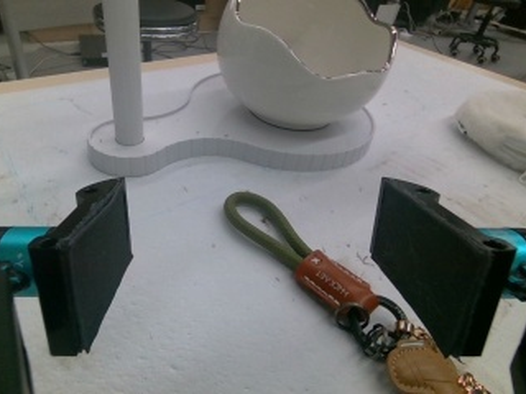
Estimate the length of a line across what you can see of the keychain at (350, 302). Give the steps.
Actual size ≈ 2.4 cm
Edges: (336, 318), (369, 284)
Size in pixels = √((369 - 336)² + (318 - 284)²) = 47 px
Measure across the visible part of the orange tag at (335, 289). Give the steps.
Actual size ≈ 2.0 cm
Edges: (326, 302), (348, 271)
Size in pixels = √((348 - 326)² + (302 - 271)²) = 38 px
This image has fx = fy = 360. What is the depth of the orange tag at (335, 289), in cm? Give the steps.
Distance = focal length · actual size / size in pixels = 360 · 2.0 / 38 = 18.9 cm
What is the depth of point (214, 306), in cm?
17.2
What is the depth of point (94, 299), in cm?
7.9
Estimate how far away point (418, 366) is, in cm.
14.9
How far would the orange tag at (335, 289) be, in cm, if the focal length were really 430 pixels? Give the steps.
Distance = focal length · actual size / size in pixels = 430 · 2.0 / 38 = 22.6 cm
